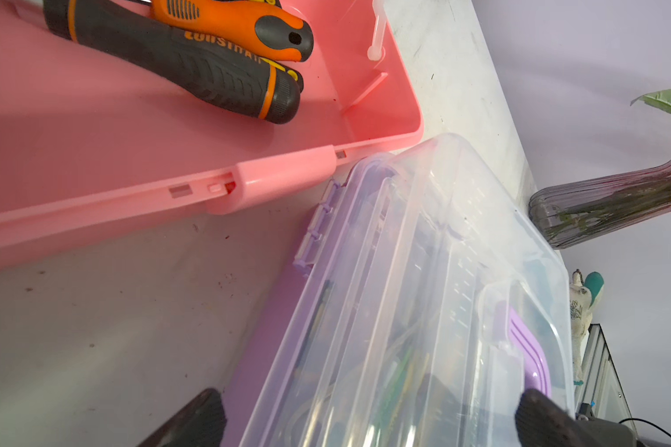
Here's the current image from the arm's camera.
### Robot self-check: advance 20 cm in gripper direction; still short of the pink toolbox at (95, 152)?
No.

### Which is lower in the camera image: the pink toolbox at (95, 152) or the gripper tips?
The gripper tips.

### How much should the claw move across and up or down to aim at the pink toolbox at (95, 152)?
Left by 13.8 cm, then up by 5.8 cm.

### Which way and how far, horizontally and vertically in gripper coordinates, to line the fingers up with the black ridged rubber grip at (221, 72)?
Left by 8.6 cm, then up by 9.1 cm.

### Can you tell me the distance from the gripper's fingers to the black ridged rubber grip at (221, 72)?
17.7 cm.

